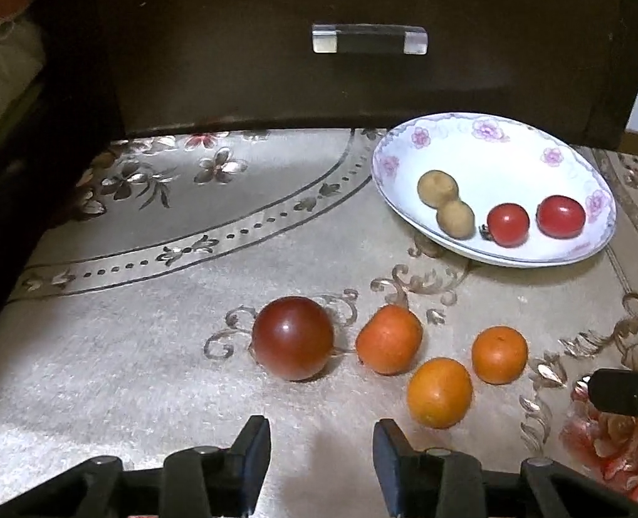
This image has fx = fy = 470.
Query: Please determine how far apart the spot at pixel column 207, row 366 and the dark plum at column 294, row 338 are.
Result: 5.8 centimetres
Query: Between the spot at pixel column 207, row 366 and the spot at pixel column 576, row 244, which is further from where the shot was taken?
Result: the spot at pixel column 576, row 244
Query: Which object has the greater depth, the dark plum at column 294, row 338 or the spot at pixel column 395, row 222?
Result: the spot at pixel column 395, row 222
Query: Depth estimate for the spot at pixel column 10, row 359, please.
Result: 23.6 centimetres
Query: Relative to the camera, is the spot at pixel column 103, row 514 farther off than the spot at pixel column 532, row 176? Yes or no?
Result: no
Query: How far is the spot at pixel column 576, row 244 to the spot at pixel column 395, row 222?
Result: 12.8 centimetres
Query: distance camera the spot at pixel column 561, row 374
Result: 22.9 centimetres
Query: Between the spot at pixel column 561, row 374 and the spot at pixel column 103, row 514, what's the distance?
Result: 24.0 centimetres
